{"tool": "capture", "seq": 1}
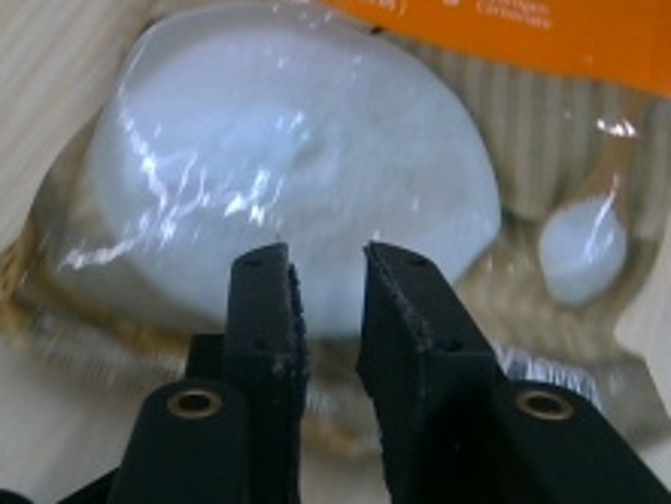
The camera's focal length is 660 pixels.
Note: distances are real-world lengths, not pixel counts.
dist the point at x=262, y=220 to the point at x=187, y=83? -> 3.7 cm
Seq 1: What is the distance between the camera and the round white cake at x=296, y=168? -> 13.9 cm
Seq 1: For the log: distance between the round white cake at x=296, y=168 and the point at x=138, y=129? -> 3.4 cm
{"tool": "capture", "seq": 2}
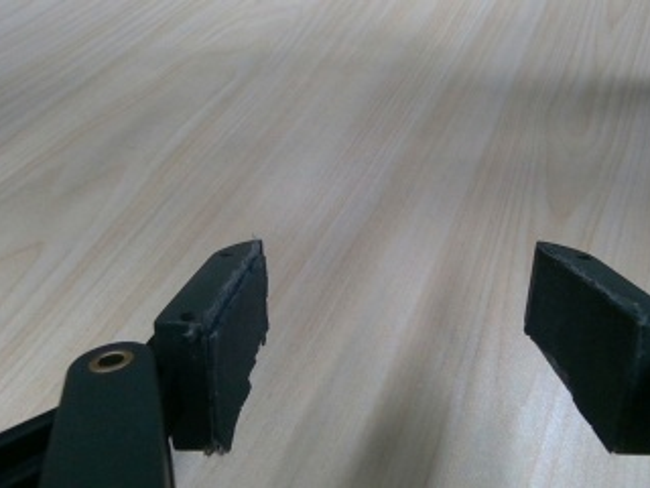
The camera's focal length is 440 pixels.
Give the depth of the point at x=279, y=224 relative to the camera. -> 16.9 cm
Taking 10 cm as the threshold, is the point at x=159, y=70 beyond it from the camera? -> Yes
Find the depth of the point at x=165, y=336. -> 7.0 cm
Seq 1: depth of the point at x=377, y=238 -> 13.8 cm
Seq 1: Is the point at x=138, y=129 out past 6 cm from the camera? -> Yes
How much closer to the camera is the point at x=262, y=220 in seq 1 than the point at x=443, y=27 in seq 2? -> 10.7 cm
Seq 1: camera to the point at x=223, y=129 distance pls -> 13.9 cm
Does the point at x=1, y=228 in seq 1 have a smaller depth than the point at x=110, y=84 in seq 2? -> Yes
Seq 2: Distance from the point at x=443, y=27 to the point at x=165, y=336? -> 23.5 cm
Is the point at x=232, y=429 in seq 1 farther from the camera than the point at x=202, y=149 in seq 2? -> No
